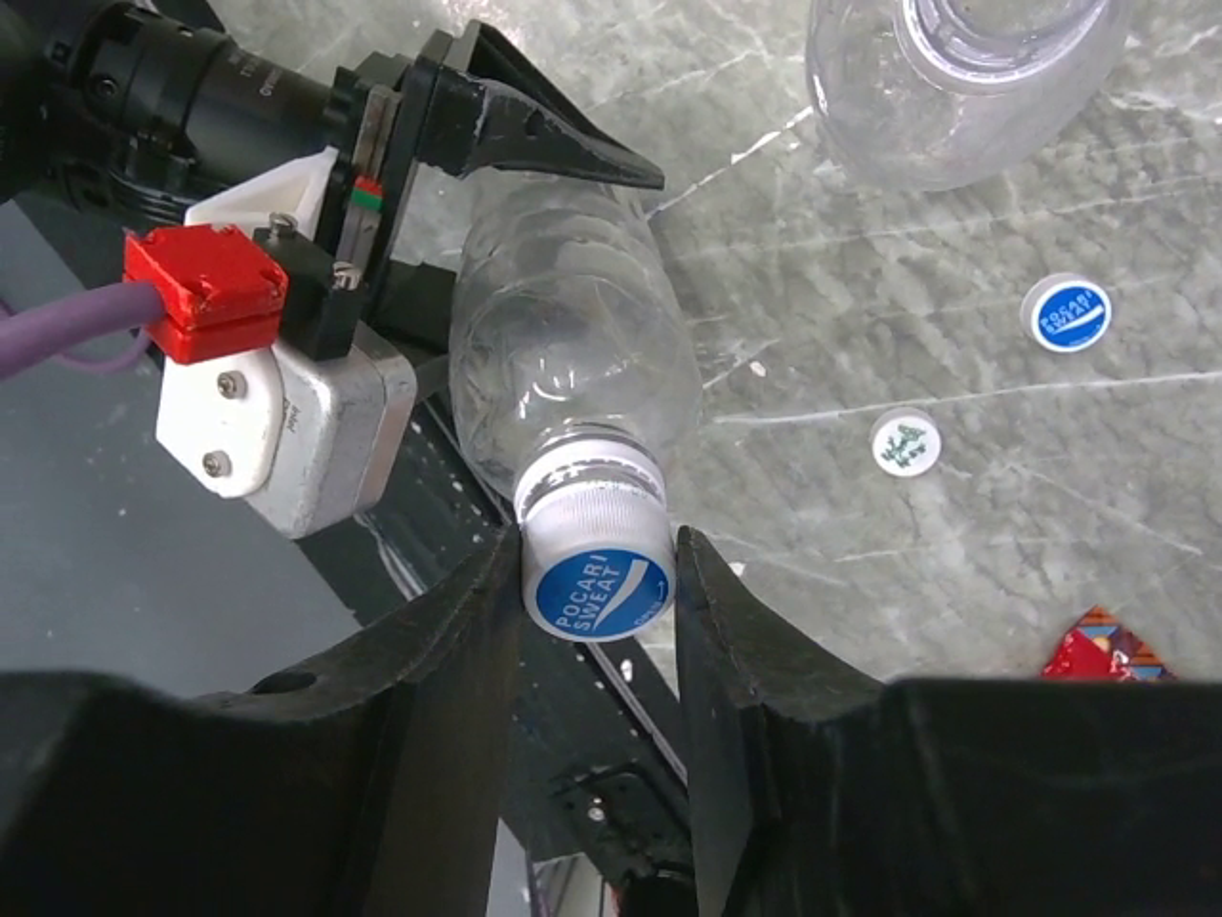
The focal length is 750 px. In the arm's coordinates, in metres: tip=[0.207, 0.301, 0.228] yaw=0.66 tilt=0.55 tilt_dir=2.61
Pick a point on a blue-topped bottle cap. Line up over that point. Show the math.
Blue-topped bottle cap: pixel (596, 583)
Going straight down, the gripper lands at: (598, 547)
Offset right in the image ≈ 0.004 m
Offset up in the image ≈ 0.002 m
Image right, in the arm's axes = (cos(yaw), sin(yaw)) = (cos(0.66), sin(0.66)) = (0.790, 0.613)
Image up, in the arm's axes = (-sin(yaw), cos(yaw)) = (-0.613, 0.790)
Move = offset right × image right + offset up × image up = 0.004 × (0.790, 0.613) + 0.002 × (-0.613, 0.790) = (0.002, 0.004) m
New position = tip + move = (0.207, 0.301) + (0.002, 0.004) = (0.209, 0.305) m
Length of the move = √(0.002² + 0.004²) = 0.004 m
Lined up to begin with (within 0.02 m)? 0.004 < 0.02, so yes
